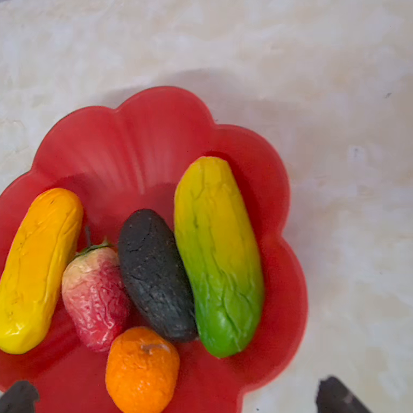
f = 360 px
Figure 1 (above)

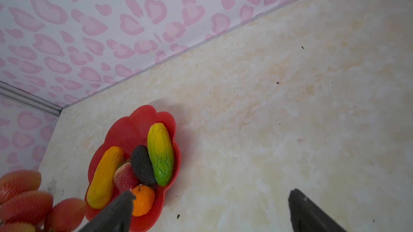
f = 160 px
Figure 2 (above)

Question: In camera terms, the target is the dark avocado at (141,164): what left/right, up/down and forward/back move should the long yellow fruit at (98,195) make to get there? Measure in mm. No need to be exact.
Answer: right 86 mm, up 57 mm, forward 4 mm

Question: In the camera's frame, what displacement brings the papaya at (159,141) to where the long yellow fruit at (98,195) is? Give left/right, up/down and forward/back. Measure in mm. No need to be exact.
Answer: left 121 mm, down 101 mm, back 4 mm

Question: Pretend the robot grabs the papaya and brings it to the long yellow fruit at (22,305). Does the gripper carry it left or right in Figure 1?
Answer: left

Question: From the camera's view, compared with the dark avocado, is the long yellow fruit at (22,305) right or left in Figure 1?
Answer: left

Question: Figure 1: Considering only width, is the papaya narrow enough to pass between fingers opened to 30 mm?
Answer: no

